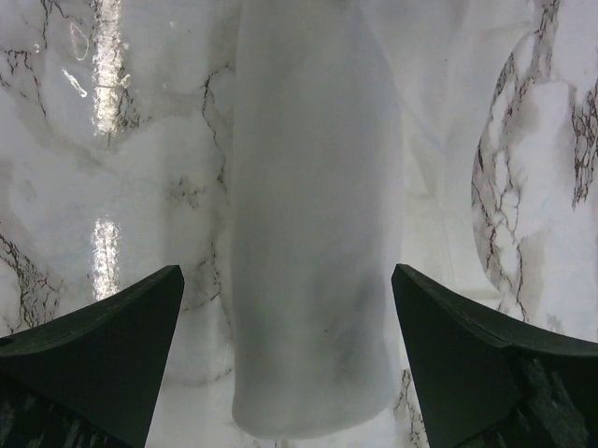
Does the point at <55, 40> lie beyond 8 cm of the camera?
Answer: yes
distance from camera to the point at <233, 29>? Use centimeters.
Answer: Roughly 17.1 cm from the viewpoint.
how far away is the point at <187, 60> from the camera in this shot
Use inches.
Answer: Roughly 6.6 in from the viewpoint.
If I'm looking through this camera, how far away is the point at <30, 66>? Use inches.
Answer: It's about 6.1 in away.
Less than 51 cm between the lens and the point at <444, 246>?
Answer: yes
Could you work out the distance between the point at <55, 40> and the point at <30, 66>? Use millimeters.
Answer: It comes to 15 mm.
